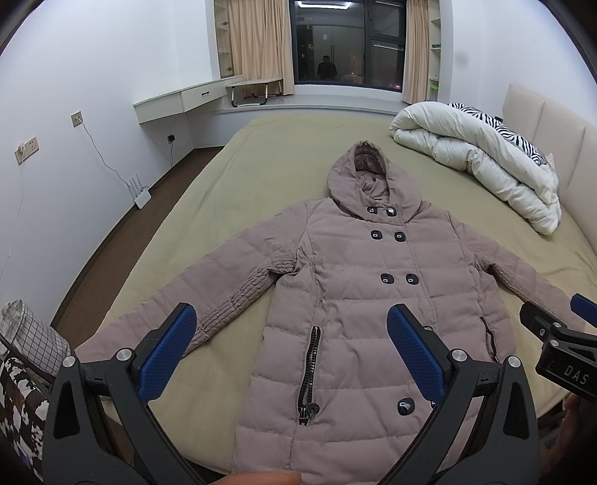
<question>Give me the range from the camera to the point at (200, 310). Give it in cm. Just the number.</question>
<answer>35.1</answer>
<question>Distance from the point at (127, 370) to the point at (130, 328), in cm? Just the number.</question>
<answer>35.4</answer>
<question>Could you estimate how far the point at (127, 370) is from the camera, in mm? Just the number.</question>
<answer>57</answer>
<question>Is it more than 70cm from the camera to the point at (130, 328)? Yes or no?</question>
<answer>no</answer>
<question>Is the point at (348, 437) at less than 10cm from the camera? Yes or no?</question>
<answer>no</answer>
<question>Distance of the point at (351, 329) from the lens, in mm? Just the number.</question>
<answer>318</answer>
